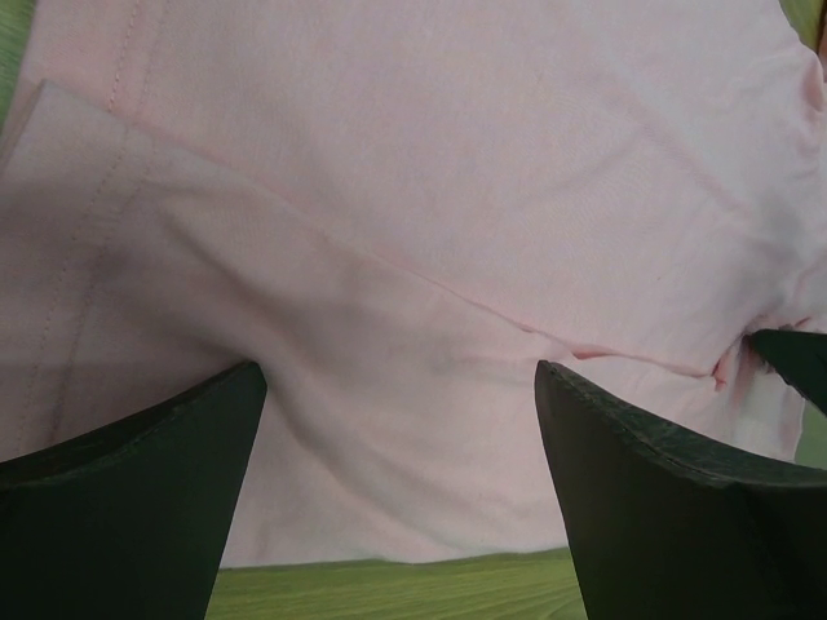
Operator: What's the sideways correction so the jaws line up with the hem at (75,160)?
Options: left: 7 centimetres | right: 7 centimetres
Robot: left: 7 centimetres
Operator: Question for the scene: gripper goes 0.92 centimetres ahead in its facing direction — is the hem at (75,160) still beyond it?
Options: No | Yes
Robot: Yes
